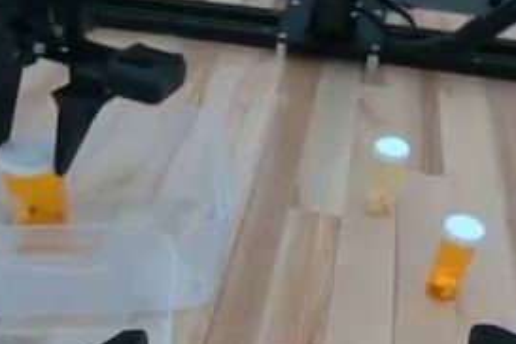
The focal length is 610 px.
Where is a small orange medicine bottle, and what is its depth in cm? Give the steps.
Position in the image: (36, 191)
Edges: (6, 190), (57, 176)
Span in pixels = sqrt((57 - 6)^2 + (190 - 176)^2) = 53 px
Physical span: about 3.7 cm
Distance = focal length * physical span / span in pixels = 610 * 3.7 / 53 = 42.6 cm
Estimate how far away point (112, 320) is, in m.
0.41
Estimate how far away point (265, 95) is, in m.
0.66
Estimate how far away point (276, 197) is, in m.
0.53
